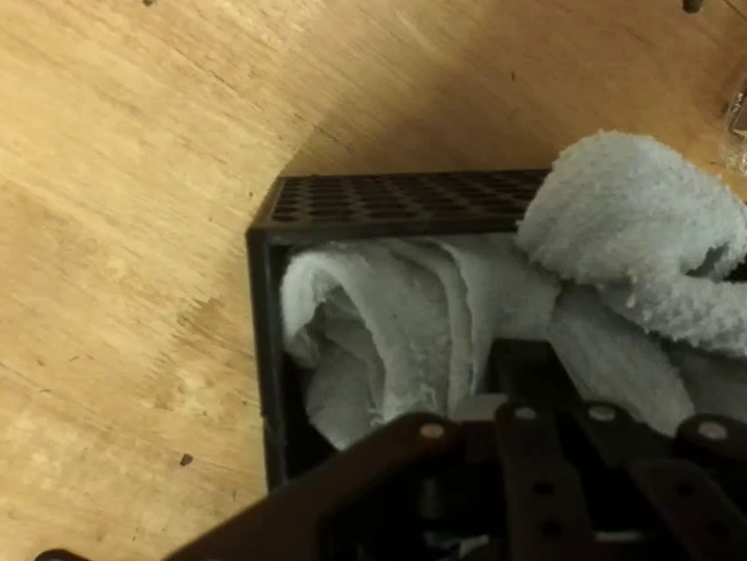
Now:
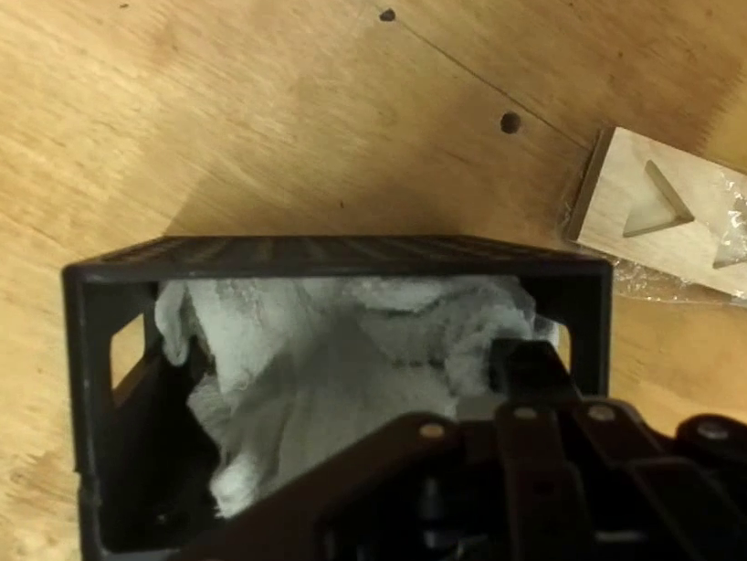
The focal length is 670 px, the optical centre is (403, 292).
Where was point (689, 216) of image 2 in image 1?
out of view
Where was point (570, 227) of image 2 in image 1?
[739, 117]
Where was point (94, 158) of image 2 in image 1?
[278, 7]
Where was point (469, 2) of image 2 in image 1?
out of view
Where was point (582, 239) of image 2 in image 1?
out of view
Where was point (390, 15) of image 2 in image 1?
out of view
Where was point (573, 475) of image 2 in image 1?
on the gripper
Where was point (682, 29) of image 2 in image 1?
out of view
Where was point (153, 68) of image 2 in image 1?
out of view
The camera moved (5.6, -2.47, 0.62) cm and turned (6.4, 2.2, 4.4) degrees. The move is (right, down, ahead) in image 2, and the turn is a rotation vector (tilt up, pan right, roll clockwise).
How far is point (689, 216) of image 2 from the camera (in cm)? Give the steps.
In image 1: out of view, so can't triangulate
Estimated depth ≈ 30.1 cm
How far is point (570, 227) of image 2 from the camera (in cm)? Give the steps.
In image 1: (739, 117)
Lens distortion: small
With the camera's turn undone = (739, 117) rotated by (-6.4, -2.2, -4.4) degrees = (689, 174)
Shift in x = 689 − 570 = 119 px
Pixels from centre = 689 − 403 = 286 px
Depth = (focal length × move right − pixels from centre × move ahead) / shift = (670 × 5.6 − 286 × 0.62) / 119 = (3752 − 177.32) / 119 = 3574.68 / 119 = 30.0 cm
